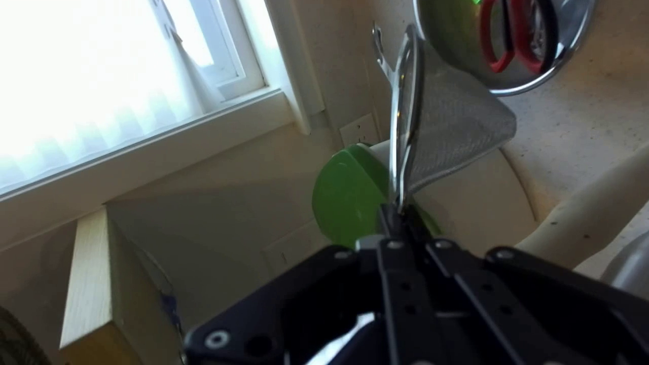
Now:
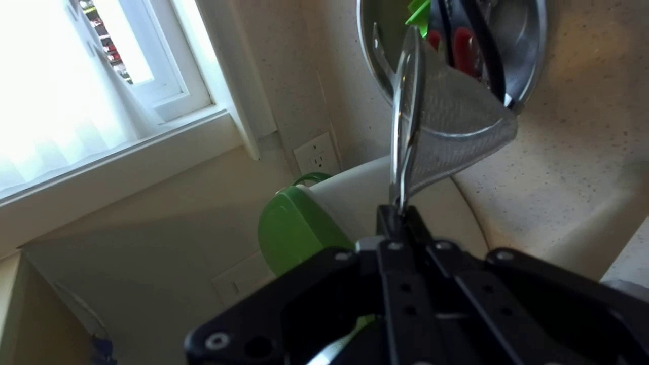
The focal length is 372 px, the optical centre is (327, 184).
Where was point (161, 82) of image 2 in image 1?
[220, 66]
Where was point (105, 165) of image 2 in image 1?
[176, 134]
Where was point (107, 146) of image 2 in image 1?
[176, 119]
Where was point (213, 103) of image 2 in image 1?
[266, 85]
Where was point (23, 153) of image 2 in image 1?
[107, 123]
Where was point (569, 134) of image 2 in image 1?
[614, 86]
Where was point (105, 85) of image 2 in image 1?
[177, 65]
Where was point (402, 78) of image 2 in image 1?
moved
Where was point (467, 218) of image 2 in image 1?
[511, 181]
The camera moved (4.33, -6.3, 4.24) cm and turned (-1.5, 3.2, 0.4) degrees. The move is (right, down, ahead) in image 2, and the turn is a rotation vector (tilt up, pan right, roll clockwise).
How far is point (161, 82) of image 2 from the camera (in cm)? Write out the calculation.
In image 1: (220, 66)
Lens distortion: small
With the camera's turn undone = (220, 66) rotated by (1.5, -3.2, -0.4) degrees = (195, 54)
Parallax in x = 195 - 161 = 34 px
Pixels from centre = 195 - 327 = -132 px
Depth = (focal length · move right - pixels from centre · move ahead) / parallax = (372 · 4.33 - (-132) · 4.24) / 34 = (1610.76 - (-559.68)) / 34 = 2170.44 / 34 = 63.8 cm
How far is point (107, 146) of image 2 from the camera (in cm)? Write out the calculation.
In image 1: (176, 119)
Lens distortion: small
With the camera's turn undone = (176, 119) rotated by (1.5, -3.2, -0.4) degrees = (150, 108)
Parallax in x = 150 - 107 = 43 px
Pixels from centre = 150 - 327 = -177 px
Depth = (focal length · move right - pixels from centre · move ahead) / parallax = (372 · 4.33 - (-177) · 4.24) / 43 = (1610.76 - (-750.48)) / 43 = 2361.24 / 43 = 54.9 cm
